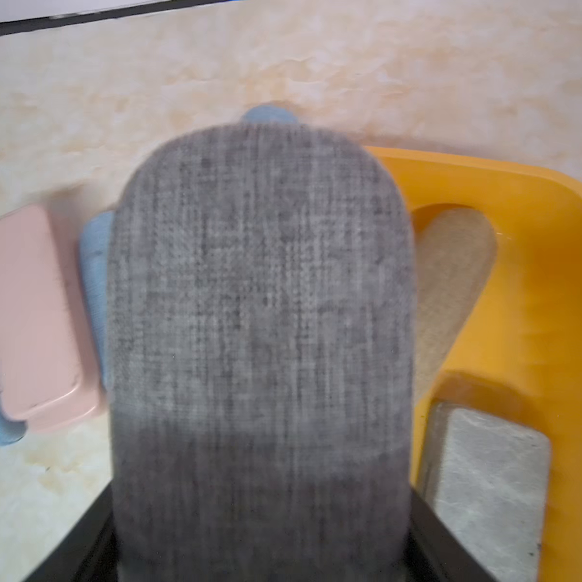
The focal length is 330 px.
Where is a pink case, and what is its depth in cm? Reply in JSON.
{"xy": [44, 358], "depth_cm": 25.7}
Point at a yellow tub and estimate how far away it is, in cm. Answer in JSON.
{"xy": [536, 364], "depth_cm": 25.9}
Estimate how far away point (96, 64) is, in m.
0.399
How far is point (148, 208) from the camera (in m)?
0.060
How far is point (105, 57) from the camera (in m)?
0.399
